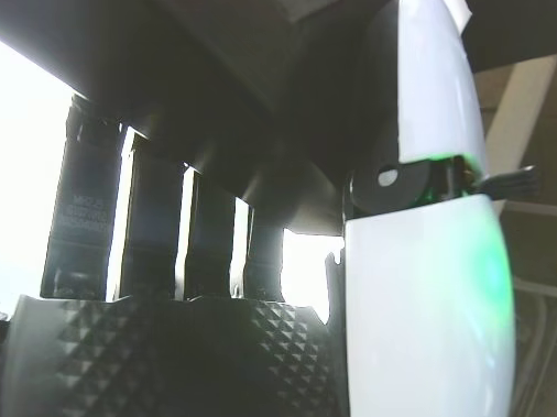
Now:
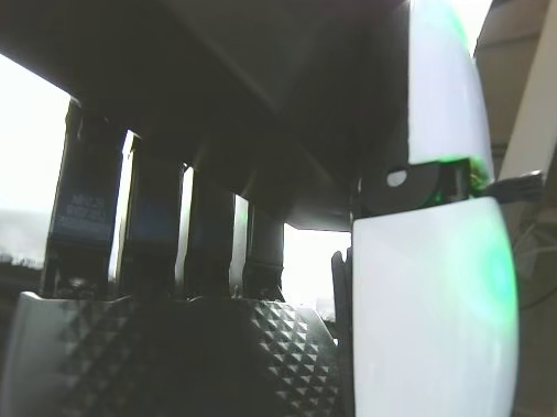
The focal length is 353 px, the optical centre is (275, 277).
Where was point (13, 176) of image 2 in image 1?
out of view
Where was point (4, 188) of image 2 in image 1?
out of view
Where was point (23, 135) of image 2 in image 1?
out of view
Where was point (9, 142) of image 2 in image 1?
out of view
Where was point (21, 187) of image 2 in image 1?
out of view
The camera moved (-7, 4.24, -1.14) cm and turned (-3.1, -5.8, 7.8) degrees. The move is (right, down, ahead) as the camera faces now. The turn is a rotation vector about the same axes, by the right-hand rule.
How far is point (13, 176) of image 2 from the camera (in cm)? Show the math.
Same point in image 1: out of view, so can't triangulate
Estimated depth ≈ 28.6 cm
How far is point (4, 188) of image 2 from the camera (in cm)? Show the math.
Same point in image 1: out of view, so can't triangulate
Estimated depth ≈ 28.5 cm
